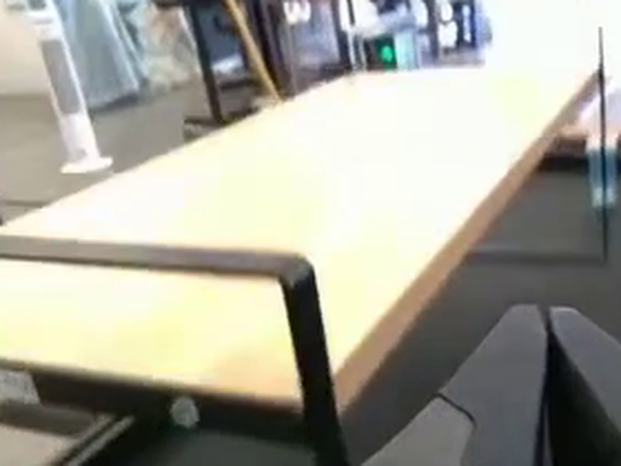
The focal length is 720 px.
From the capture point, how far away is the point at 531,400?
72mm

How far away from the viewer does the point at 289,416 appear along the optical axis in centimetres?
16.3

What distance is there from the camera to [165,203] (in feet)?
0.99

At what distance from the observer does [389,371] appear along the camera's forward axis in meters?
0.43

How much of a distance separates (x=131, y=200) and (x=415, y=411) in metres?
0.18

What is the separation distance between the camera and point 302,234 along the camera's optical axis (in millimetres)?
245

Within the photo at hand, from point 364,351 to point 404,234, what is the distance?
58mm

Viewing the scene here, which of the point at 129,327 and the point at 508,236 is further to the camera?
the point at 508,236

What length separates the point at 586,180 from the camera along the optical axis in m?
0.65

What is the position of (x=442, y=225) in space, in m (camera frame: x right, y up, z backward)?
(0.043, 0.003, -0.233)

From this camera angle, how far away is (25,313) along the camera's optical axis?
0.22 m

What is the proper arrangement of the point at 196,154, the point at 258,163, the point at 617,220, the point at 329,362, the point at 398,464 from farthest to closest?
the point at 617,220, the point at 196,154, the point at 258,163, the point at 329,362, the point at 398,464

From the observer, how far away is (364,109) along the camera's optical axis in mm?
413

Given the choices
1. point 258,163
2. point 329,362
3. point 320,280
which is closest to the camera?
point 329,362

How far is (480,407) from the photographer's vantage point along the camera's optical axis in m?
0.07

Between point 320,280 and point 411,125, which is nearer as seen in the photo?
point 320,280

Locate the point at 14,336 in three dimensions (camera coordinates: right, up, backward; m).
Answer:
(-0.075, -0.027, -0.210)

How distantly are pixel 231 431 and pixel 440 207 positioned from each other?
111 millimetres

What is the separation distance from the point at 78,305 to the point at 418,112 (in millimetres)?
225

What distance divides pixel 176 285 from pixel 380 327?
0.06m

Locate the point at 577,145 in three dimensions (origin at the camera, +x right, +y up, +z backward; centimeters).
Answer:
(27.9, 9.2, -71.5)

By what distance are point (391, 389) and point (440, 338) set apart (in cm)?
5.6

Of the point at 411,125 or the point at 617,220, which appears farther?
the point at 617,220
